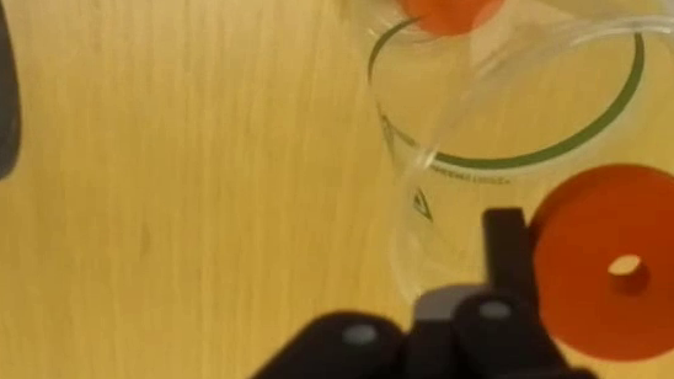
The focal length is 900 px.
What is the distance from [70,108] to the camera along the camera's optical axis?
0.907ft

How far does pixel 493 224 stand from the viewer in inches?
6.16

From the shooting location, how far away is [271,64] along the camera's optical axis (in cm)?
28.3

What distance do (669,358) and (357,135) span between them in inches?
9.52

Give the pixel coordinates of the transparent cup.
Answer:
(520, 161)

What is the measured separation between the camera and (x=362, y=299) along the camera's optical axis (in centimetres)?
36.6

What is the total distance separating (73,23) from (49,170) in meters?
0.052

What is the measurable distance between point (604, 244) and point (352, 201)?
7.07 inches

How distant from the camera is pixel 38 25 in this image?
25.7 centimetres

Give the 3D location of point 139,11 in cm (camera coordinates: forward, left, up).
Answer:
(26.2, 5.5, 5.0)

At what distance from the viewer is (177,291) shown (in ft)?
1.102

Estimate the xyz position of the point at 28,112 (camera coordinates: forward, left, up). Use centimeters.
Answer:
(27.4, 8.7, 2.3)

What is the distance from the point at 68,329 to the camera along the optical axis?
1.095 feet

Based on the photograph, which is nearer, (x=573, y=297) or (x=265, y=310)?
(x=573, y=297)

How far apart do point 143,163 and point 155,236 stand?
33 mm

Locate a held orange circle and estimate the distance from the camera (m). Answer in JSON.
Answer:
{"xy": [620, 206], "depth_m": 0.153}

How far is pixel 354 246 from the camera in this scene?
0.345 meters

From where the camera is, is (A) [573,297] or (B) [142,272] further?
(B) [142,272]
